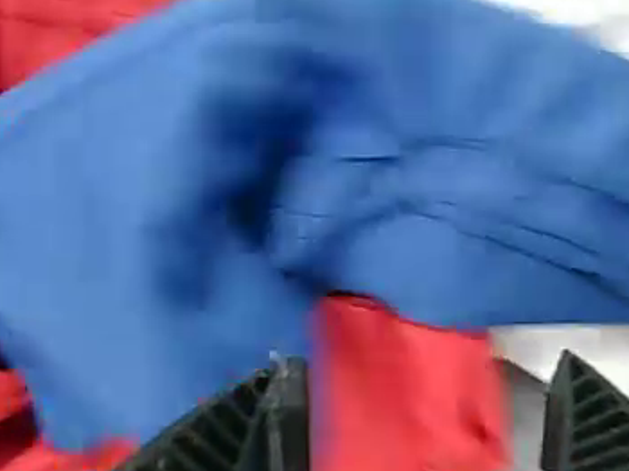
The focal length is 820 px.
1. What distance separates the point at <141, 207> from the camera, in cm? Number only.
18.2
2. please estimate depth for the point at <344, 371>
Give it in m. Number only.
0.225
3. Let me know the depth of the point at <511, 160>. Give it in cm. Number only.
18.8
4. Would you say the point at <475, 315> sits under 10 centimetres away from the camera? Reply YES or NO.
NO
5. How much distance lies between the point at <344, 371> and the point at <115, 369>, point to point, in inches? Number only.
2.6
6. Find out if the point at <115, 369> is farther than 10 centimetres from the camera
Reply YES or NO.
YES
